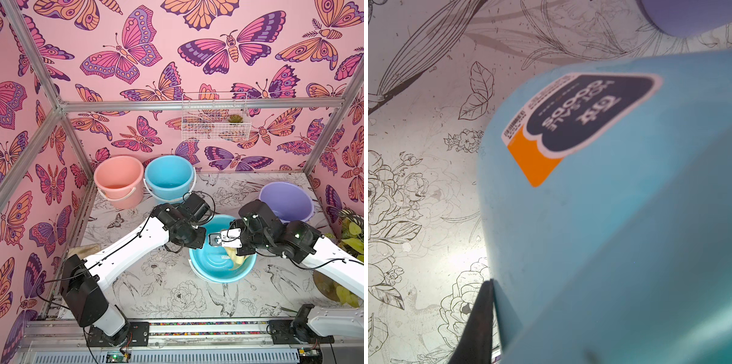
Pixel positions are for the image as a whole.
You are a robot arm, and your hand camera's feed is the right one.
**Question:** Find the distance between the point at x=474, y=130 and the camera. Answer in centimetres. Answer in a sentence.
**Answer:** From where the picture was taken, the point at x=474, y=130 is about 23.6 centimeters away.

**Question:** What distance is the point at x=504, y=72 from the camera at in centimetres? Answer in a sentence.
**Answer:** Seen from the camera, the point at x=504, y=72 lies at a depth of 24.1 centimeters.

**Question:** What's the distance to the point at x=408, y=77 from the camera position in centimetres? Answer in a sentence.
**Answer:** The range from the camera to the point at x=408, y=77 is 19.9 centimeters.

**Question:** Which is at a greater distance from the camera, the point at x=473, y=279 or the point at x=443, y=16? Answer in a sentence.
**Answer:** Checking the point at x=473, y=279 against the point at x=443, y=16, the farther from the camera turns out to be the point at x=473, y=279.

